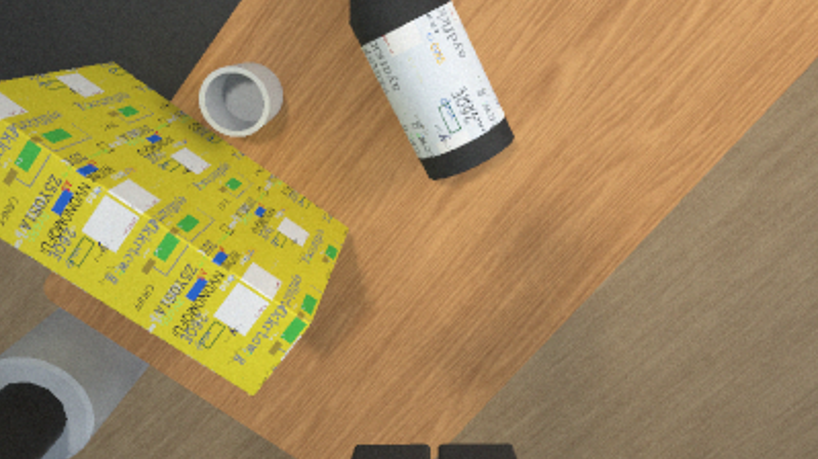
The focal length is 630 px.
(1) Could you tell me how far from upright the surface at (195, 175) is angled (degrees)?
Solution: 0
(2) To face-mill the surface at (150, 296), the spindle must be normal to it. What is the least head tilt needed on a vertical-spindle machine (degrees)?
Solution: 0
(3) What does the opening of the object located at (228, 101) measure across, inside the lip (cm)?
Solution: 4
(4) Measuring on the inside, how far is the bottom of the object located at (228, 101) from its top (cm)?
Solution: 3
